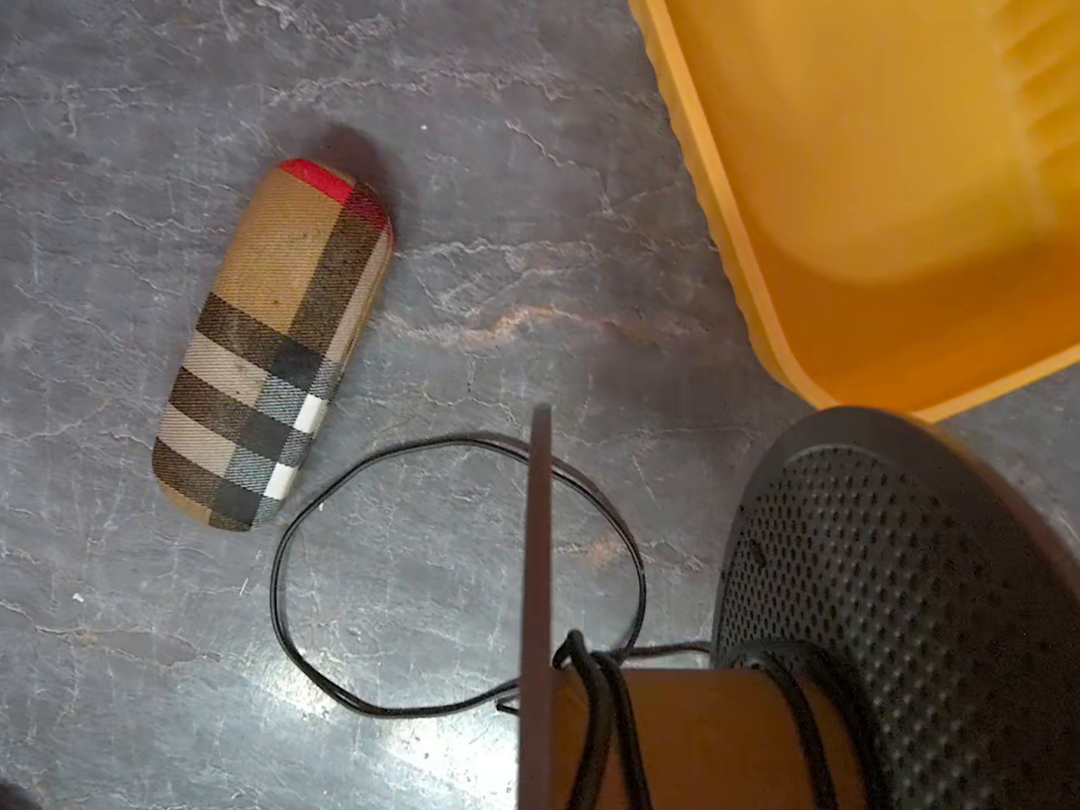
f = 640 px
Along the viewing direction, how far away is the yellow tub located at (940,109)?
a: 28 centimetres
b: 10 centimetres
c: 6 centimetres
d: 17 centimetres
a
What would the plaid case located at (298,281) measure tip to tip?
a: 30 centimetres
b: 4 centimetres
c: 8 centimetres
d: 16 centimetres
d
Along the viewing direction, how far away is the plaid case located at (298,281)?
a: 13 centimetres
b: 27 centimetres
b
